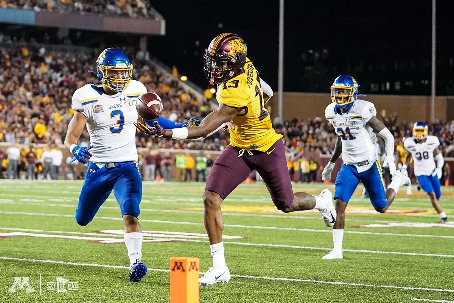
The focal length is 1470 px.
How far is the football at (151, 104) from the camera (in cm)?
964.1
